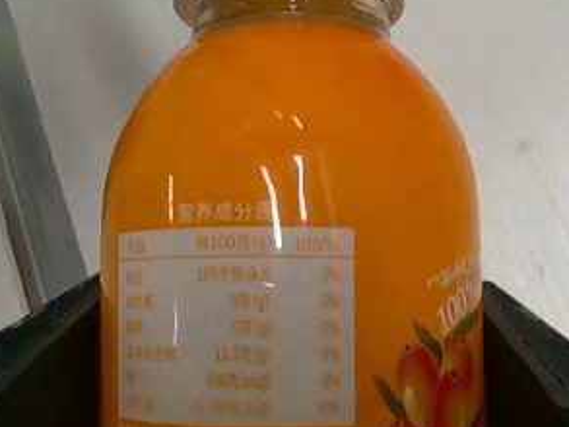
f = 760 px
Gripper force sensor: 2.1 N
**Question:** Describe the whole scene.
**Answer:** A clear bottle filled with orange liquid takes up most of the view, with a pale nutrition table in Chinese and pictures of orange fruit with green leaves on it. Dark gripper parts show on both sides of it. The background is a plain, pale grey surface with a darker grey strip at the left.

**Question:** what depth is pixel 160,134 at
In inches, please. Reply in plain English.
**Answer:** It's about 4.6 in away.

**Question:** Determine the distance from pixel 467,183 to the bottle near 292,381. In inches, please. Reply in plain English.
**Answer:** roughly 1.8 in

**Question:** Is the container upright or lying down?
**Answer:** It looks upright in the image

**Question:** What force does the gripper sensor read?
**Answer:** 2.1 N

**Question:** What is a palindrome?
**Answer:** A palindrome is a word or phrase that reads the same forwards and backwards.

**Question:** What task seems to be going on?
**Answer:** Gripping a bottle of orange drink

